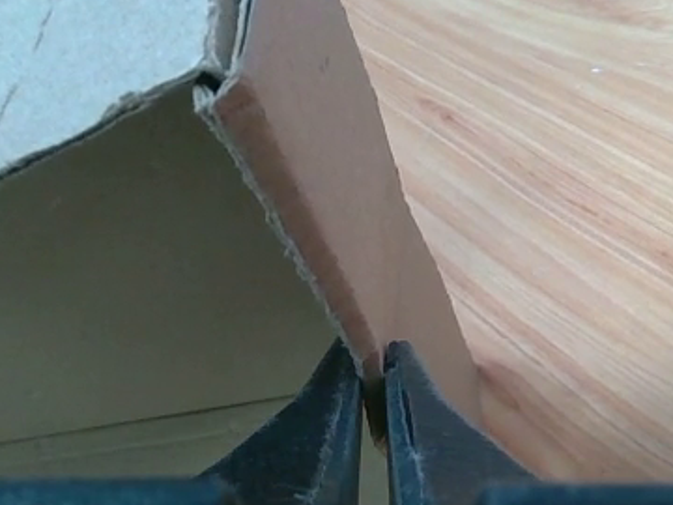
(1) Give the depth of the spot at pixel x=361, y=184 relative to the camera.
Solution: I'd estimate 12.9 centimetres.
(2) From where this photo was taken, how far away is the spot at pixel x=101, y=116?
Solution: Somewhere near 8.0 centimetres.
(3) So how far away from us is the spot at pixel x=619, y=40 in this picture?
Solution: Maybe 31.6 centimetres.
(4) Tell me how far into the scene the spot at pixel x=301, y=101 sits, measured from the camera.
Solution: About 9.9 centimetres.
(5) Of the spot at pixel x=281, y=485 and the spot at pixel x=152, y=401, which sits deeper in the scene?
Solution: The spot at pixel x=152, y=401, I'd say.
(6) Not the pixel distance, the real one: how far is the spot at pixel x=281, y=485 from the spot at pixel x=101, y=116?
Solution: 4.4 centimetres
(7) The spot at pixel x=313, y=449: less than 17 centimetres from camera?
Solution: yes
